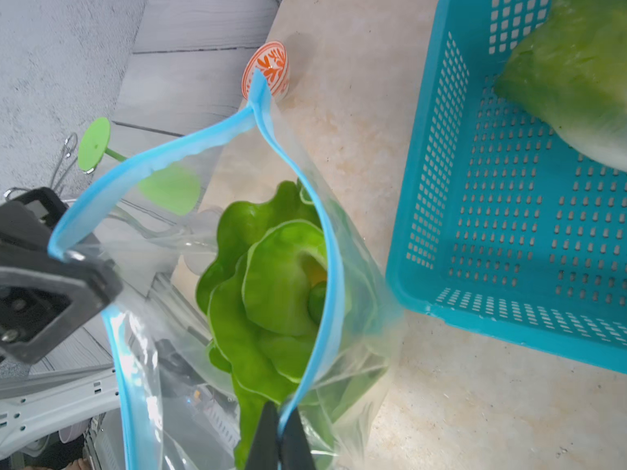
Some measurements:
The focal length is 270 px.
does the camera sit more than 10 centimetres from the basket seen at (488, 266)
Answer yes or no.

yes

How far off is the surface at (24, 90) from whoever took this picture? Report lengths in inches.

Roughly 19.1 inches from the viewpoint.

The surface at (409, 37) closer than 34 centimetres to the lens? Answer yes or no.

no

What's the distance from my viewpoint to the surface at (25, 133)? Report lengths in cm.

The camera is 51.2 centimetres from the surface at (25, 133).

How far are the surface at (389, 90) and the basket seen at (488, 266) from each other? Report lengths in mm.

Roughly 289 millimetres.

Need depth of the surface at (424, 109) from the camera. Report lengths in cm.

About 30.9 centimetres.

